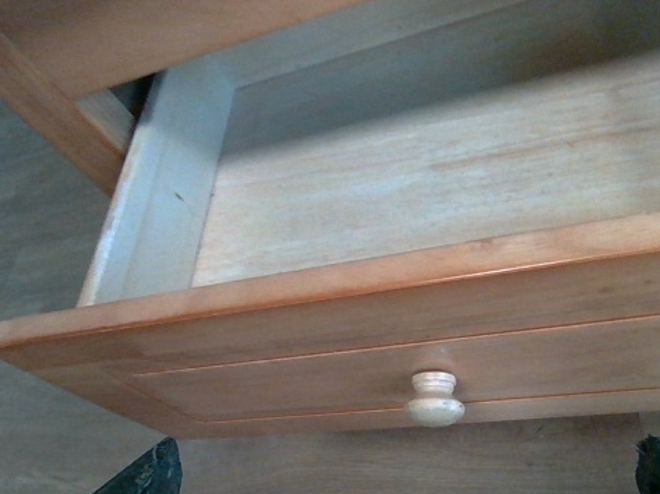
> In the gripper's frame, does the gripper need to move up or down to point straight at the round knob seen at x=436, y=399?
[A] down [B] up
[A] down
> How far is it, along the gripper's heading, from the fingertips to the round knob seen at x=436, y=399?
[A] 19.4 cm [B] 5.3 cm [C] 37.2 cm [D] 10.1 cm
[D] 10.1 cm
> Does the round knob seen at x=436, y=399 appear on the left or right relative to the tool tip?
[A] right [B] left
[A] right
